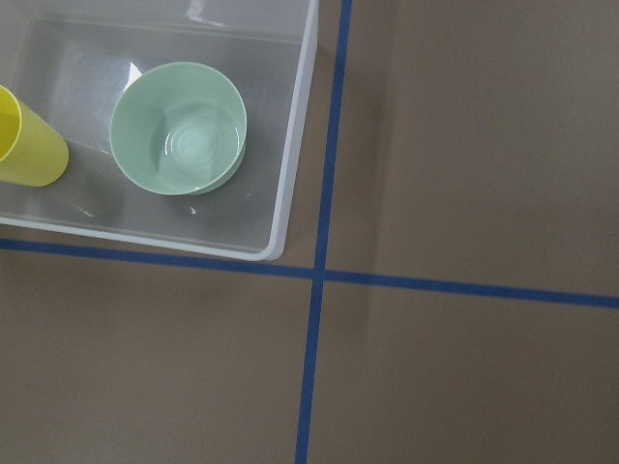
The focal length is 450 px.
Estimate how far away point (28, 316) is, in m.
0.410
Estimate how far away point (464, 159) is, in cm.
40.7
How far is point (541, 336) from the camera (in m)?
0.379
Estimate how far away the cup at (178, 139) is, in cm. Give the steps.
Real span ≈ 11.6 cm
Edges: (178, 63), (178, 194)
Span in the image = 194 − 63 = 131 px
Depth = focal length × real span / span in the image = 450 × 11.6 / 131 = 39.8 cm
